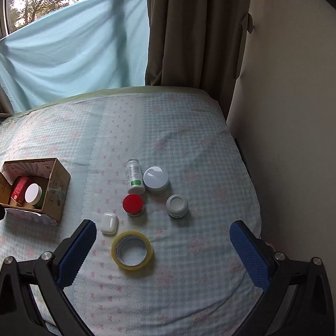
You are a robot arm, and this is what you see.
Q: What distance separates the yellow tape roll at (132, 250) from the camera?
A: about 34.3 centimeters
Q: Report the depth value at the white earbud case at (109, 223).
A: about 36.8 centimeters
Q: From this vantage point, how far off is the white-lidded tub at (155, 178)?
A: about 41.6 centimeters
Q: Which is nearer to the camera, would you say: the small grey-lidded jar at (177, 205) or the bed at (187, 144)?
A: the small grey-lidded jar
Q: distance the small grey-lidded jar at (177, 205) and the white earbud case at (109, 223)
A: about 17.8 centimeters
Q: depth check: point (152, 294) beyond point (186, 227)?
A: no
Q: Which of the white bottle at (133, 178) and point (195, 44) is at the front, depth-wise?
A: the white bottle at (133, 178)
